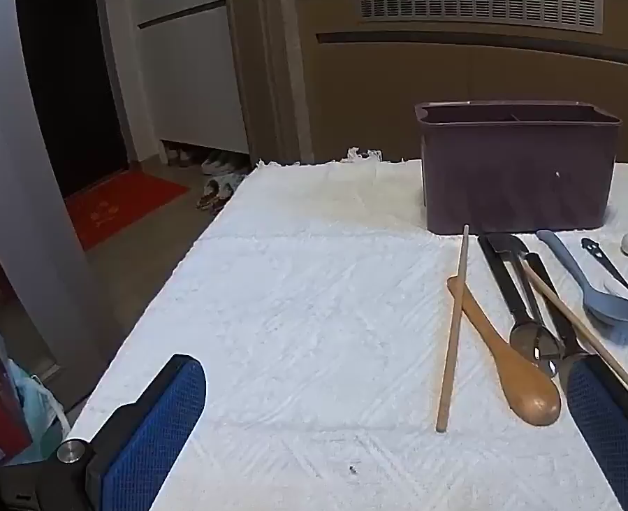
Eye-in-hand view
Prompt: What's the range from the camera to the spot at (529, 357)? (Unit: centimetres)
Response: Seen from the camera, the spot at (529, 357) lies at a depth of 25.0 centimetres.

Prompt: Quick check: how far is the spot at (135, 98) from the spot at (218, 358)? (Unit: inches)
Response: A string stretched from the spot at (135, 98) to the spot at (218, 358) would measure 88.2 inches.

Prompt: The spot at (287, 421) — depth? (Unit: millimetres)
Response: From the lens, the spot at (287, 421) is about 248 millimetres away.

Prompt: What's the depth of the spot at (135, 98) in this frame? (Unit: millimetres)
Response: The range from the camera to the spot at (135, 98) is 2120 millimetres.

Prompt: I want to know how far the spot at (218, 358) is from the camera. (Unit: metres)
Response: The distance from the camera to the spot at (218, 358) is 0.301 metres.

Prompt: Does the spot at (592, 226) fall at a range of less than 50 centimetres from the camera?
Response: yes

